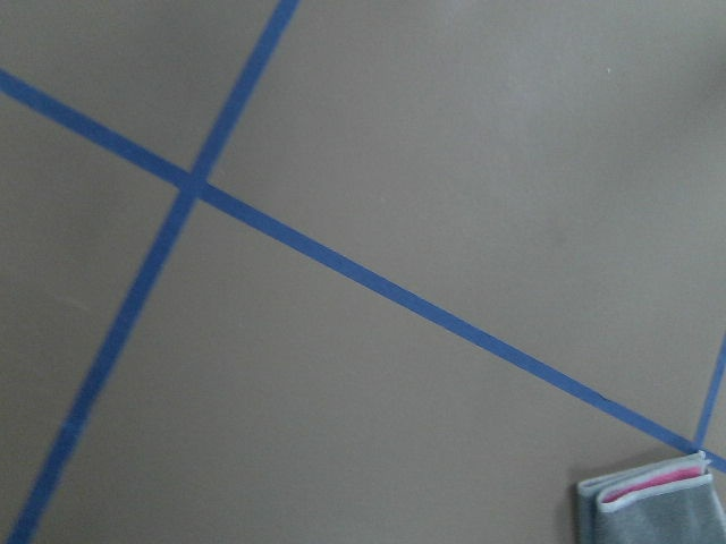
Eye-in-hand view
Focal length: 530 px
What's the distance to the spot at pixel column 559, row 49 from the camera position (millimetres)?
About 363mm from the camera.

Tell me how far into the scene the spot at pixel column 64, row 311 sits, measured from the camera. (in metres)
Roughly 0.267m from the viewpoint.

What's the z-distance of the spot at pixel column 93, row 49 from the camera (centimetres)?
Depth: 27.2cm.

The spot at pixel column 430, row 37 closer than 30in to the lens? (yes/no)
yes

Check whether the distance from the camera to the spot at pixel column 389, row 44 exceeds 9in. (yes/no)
yes

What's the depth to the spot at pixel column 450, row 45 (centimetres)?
It's about 33.6cm away.

